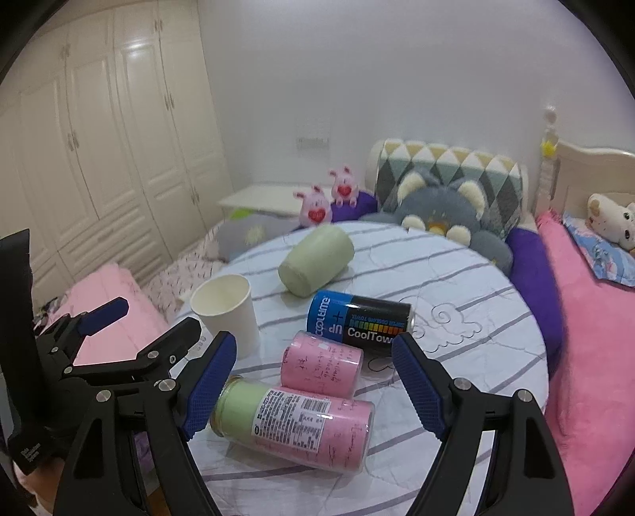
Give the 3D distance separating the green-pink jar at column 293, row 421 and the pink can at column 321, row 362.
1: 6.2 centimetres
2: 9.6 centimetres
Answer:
1
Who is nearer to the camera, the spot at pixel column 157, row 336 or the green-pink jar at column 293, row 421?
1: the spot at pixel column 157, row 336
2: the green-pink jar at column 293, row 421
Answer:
2
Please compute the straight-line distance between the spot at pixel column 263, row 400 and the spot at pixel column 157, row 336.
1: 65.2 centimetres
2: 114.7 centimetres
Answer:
1
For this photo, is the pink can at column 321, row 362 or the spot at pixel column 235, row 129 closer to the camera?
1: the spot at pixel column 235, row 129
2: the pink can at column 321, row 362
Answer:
2
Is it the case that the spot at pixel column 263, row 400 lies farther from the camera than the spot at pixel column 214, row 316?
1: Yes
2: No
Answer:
2
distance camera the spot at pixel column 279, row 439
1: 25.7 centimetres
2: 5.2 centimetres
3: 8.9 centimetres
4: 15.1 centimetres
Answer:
4
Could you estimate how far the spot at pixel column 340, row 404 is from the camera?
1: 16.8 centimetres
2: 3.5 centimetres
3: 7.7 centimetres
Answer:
1
